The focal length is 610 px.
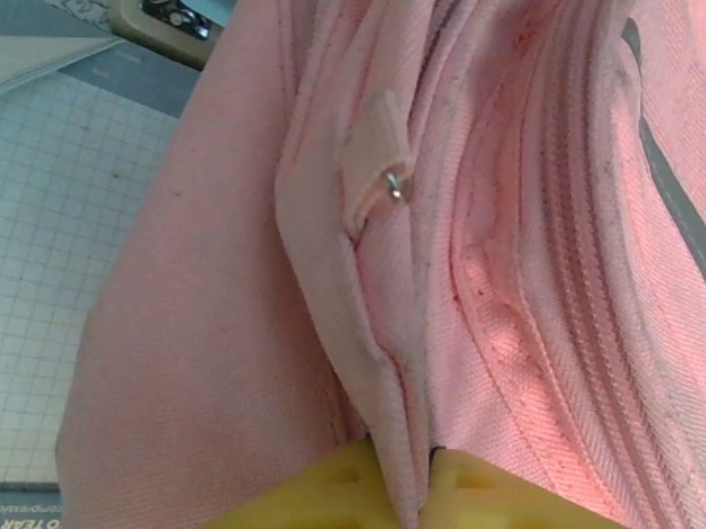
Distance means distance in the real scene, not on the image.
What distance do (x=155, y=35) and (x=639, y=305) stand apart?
17.1 cm

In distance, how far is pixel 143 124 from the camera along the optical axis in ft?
0.611

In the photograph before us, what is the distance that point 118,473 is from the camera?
0.315 ft

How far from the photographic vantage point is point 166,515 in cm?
9.4

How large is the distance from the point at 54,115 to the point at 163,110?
0.099 ft

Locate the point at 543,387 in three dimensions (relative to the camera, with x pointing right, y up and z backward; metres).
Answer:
(0.032, -0.020, -0.099)

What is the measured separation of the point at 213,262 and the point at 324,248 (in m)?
0.026

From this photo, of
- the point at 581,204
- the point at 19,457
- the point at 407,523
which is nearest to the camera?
the point at 407,523

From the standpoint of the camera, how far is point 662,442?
0.093 m

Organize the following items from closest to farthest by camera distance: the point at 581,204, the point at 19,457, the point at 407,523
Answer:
the point at 407,523
the point at 581,204
the point at 19,457

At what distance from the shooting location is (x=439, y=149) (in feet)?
0.305

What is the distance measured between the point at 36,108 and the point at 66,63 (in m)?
0.015

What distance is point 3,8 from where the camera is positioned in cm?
16.9

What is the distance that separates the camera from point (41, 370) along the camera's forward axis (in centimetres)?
17.5

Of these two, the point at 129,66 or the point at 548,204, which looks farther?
the point at 129,66

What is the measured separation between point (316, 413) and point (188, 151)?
0.157 feet

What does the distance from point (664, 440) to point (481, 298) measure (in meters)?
0.037

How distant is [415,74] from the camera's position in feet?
0.282

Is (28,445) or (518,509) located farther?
(28,445)

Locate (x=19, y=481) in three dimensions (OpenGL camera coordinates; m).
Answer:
(-0.091, -0.059, -0.174)

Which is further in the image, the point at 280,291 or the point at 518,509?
the point at 280,291

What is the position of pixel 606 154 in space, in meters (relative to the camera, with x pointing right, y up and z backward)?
(0.039, 0.017, -0.092)

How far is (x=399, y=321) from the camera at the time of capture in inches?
2.97
